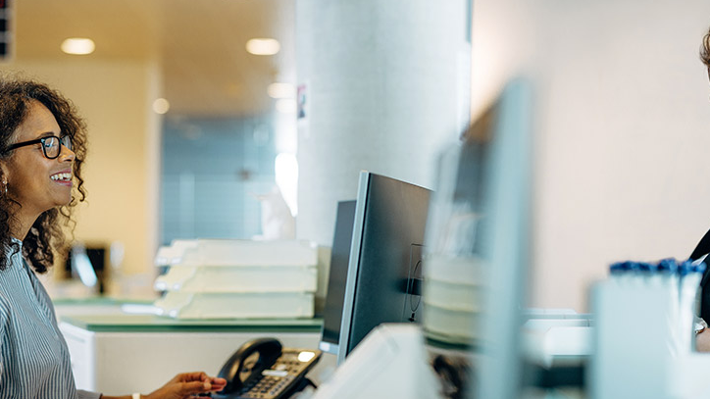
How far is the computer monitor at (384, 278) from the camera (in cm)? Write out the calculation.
Edge pixels: (366, 172), (343, 361)
Physical size ≈ 33.7 cm
Size in pixels = √((366 - 343)² + (361 - 172)²) = 190 px
Focal length ≈ 800 px
Depth = focal length × physical size / size in pixels = 800 × 33.7 / 190 = 141.9 cm
